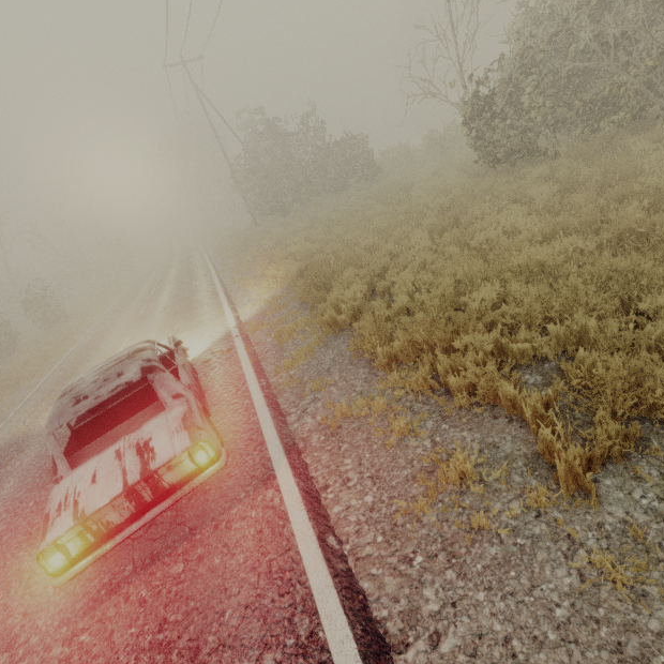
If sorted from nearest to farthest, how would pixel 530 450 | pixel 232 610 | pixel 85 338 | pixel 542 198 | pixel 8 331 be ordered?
pixel 232 610 → pixel 530 450 → pixel 542 198 → pixel 85 338 → pixel 8 331

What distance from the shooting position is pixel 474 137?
9.75m

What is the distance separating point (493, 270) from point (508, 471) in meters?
3.48

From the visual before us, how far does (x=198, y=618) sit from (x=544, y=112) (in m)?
12.2

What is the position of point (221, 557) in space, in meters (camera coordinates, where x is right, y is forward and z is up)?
(-1.03, 3.19, -2.09)

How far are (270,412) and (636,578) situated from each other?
13.1 ft

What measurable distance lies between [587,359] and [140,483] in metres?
4.35

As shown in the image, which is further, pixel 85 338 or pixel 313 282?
pixel 85 338

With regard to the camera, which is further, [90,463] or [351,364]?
[351,364]

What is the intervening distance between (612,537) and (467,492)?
977 mm

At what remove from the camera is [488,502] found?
2.73 m

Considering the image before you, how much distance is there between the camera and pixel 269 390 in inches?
221

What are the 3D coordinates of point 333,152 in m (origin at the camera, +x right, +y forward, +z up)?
(0.11, 22.39, 11.76)

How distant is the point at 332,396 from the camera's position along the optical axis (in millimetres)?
4914

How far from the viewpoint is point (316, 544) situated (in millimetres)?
2971

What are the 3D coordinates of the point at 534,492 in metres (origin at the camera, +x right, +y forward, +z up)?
(1.53, 2.58, -1.21)

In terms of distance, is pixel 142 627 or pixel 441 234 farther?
pixel 441 234

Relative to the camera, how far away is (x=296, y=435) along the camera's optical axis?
445 cm

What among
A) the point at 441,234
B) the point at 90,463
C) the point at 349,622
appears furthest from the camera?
the point at 441,234

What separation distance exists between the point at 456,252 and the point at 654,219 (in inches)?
115

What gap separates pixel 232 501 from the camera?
373cm

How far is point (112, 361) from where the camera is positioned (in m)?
4.65

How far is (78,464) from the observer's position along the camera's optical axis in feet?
12.3
